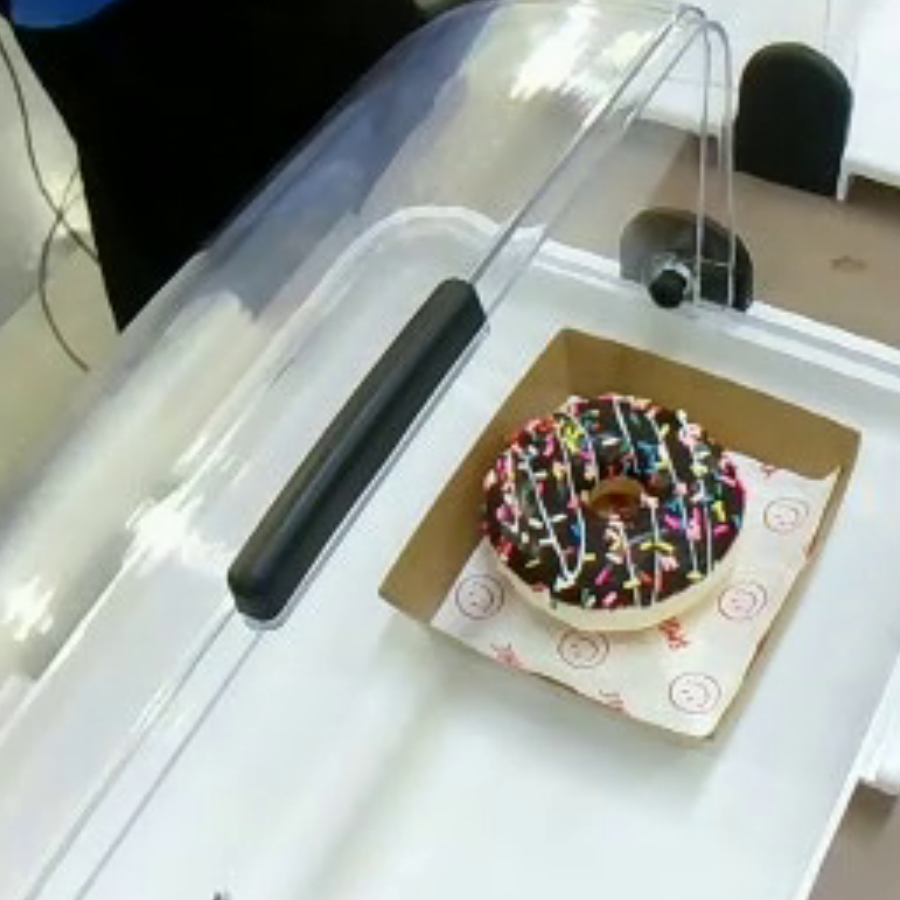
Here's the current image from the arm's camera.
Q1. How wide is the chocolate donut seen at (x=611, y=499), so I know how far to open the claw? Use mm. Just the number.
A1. 88

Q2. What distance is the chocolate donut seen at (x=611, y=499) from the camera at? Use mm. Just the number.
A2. 447

